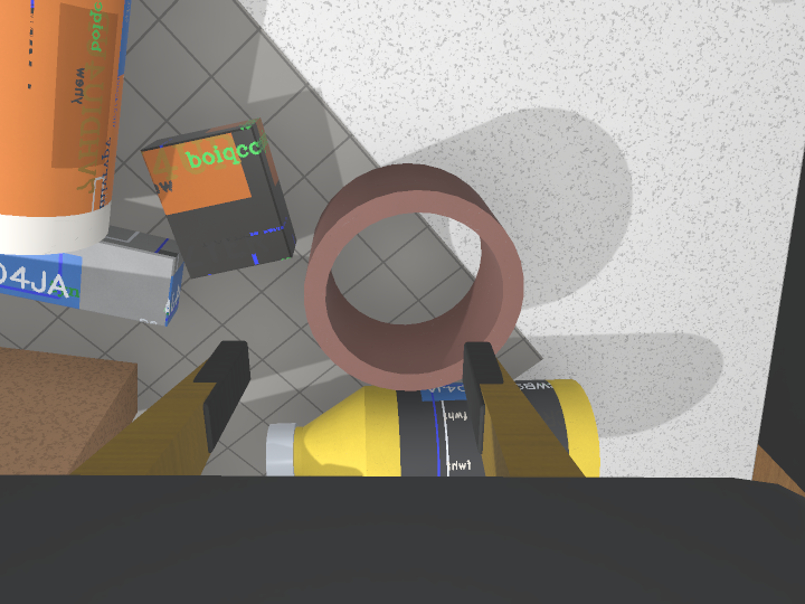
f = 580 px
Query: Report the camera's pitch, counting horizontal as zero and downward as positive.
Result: 64°.
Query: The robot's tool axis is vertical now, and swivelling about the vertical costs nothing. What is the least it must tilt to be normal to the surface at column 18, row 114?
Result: 27°.
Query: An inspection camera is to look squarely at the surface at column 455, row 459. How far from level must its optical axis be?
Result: 60°.
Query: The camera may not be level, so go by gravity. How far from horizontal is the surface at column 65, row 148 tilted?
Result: 50°.
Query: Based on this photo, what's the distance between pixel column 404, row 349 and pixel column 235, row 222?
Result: 4 inches.
